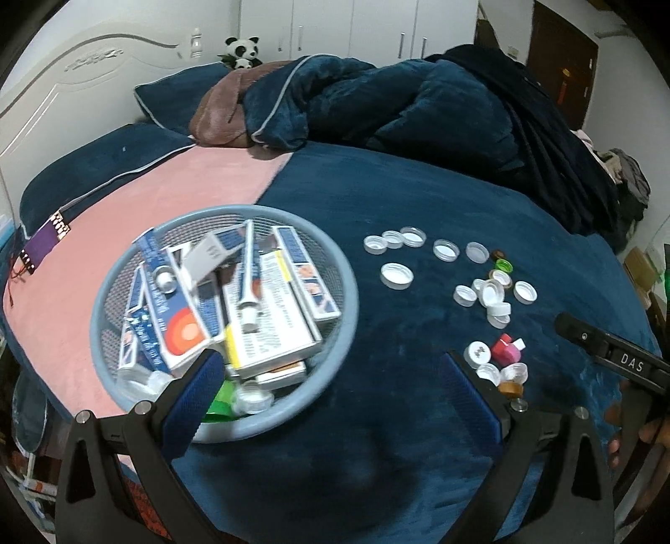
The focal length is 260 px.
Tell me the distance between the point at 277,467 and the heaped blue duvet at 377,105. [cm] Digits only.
80.0

